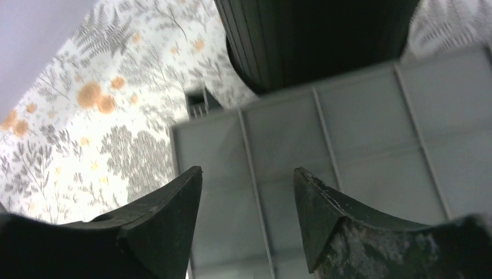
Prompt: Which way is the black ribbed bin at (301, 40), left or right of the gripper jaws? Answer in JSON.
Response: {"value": "right"}

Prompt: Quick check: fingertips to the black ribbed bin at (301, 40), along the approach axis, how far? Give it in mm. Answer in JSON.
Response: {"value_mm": 111}

